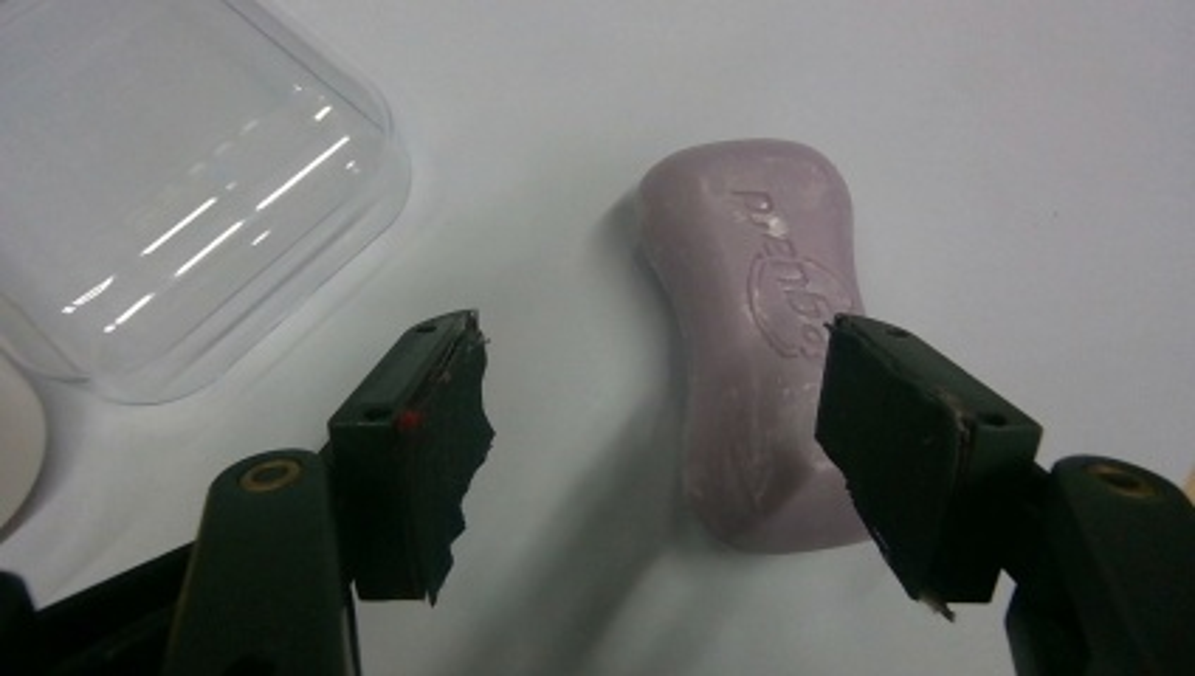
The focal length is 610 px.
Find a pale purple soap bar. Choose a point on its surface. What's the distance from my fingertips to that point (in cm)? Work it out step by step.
Where the fingertips would meet: at (649, 379), depth: about 11.4 cm
Pale purple soap bar: at (745, 201), depth: about 12.9 cm
Forward = object depth - fingertip depth = 12.9 - 11.4 = 1.5 cm
Right of the fingertips: about 2.2 cm
Down from the fingertips: about -3.6 cm
Total distance = sqrt(forward^2 + right^2 + down^2) = sqrt(1.5^2 + 2.2^2 + (-3.6)^2) = 4.5 cm
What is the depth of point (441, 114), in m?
0.170
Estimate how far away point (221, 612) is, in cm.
5.0
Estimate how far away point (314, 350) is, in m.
0.145
